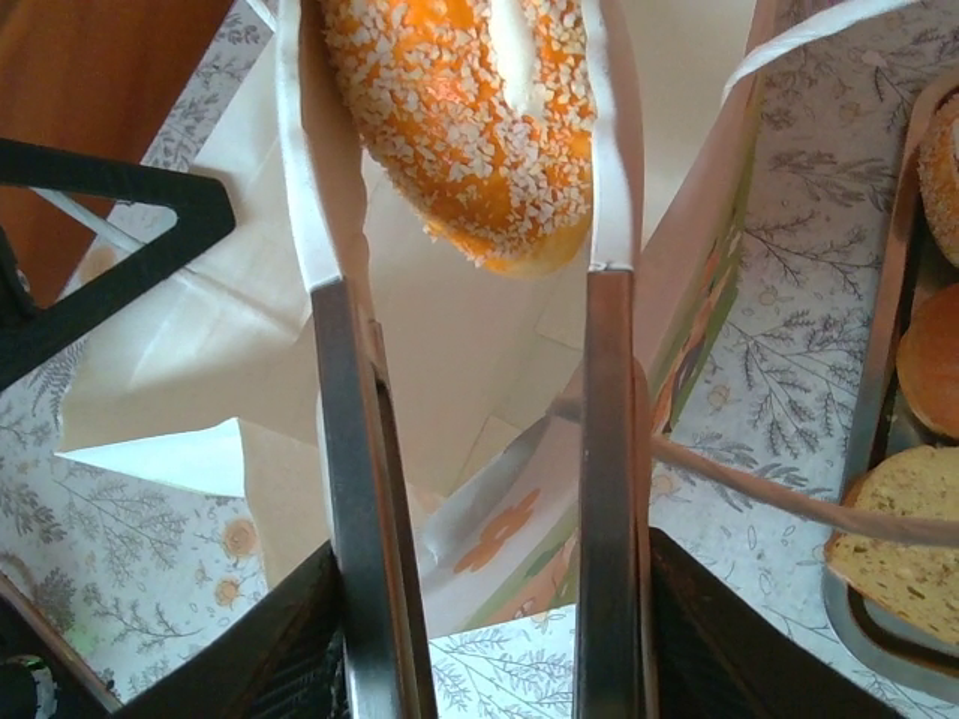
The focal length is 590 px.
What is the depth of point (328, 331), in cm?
9.1
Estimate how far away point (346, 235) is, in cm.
9.7
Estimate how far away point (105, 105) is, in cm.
60.8
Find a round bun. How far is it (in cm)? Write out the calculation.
Position in the image: (926, 358)
Edge pixels: (927, 300), (927, 426)
Apparent size = 426 − 300 = 126 px
Real size ≈ 6.5 cm
Depth = focal length × real size / apparent size = 590 × 6.5 / 126 = 30.4 cm
